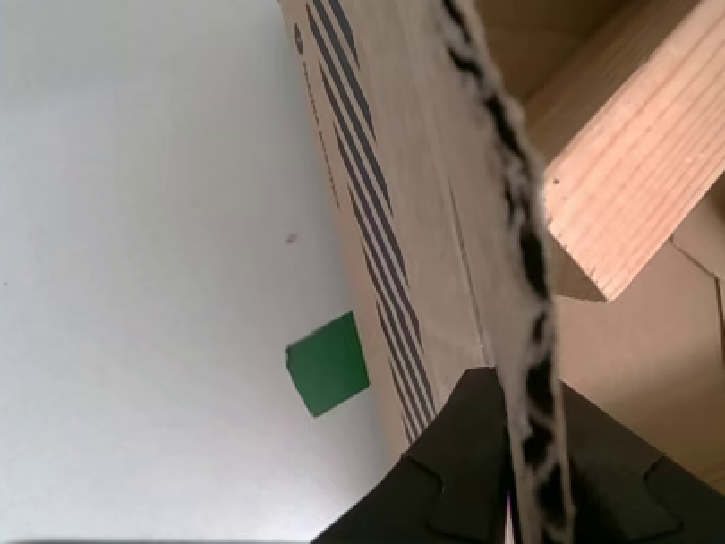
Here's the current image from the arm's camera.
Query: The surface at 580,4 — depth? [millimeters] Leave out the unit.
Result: 244
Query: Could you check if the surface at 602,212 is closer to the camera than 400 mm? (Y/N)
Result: Y
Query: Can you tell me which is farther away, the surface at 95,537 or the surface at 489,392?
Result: surface at 95,537
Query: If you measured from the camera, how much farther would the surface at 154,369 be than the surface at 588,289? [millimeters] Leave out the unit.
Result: 54
